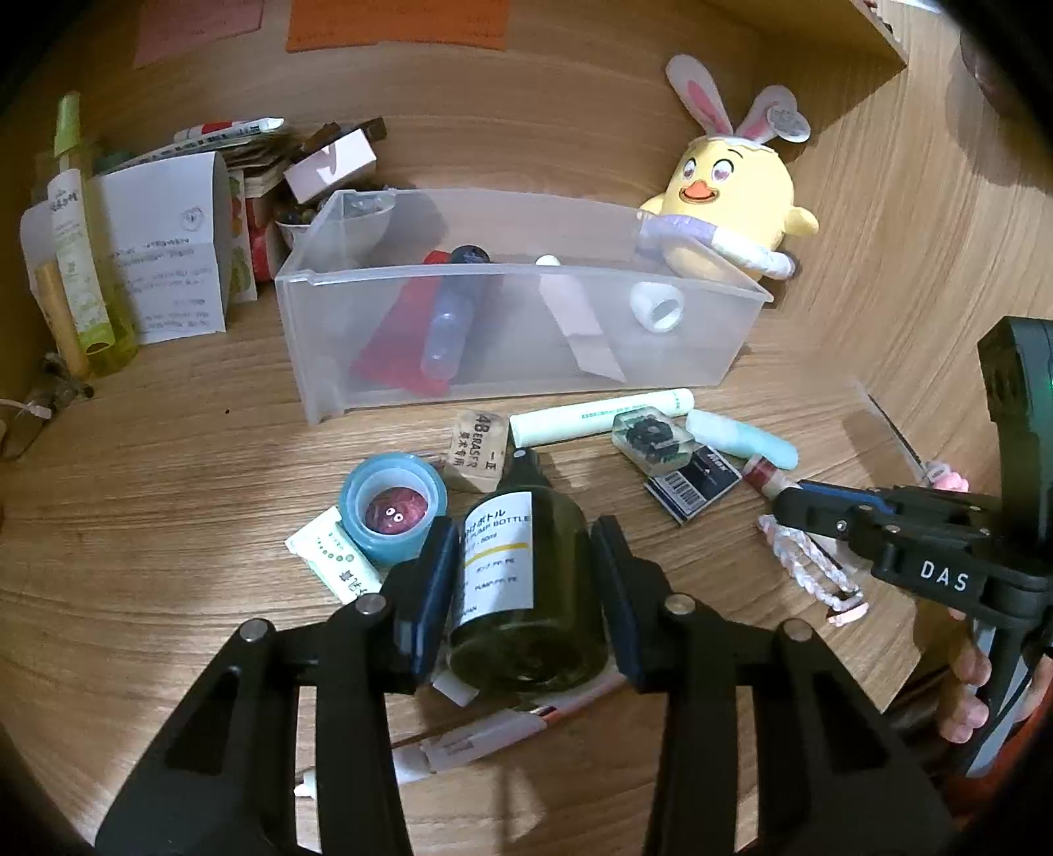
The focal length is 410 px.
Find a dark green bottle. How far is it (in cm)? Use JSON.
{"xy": [528, 619], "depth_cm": 8.0}
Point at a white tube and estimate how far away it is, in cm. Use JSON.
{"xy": [593, 417], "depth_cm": 19.4}
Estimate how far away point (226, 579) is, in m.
0.116
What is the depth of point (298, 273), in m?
0.130
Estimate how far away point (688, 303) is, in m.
0.193
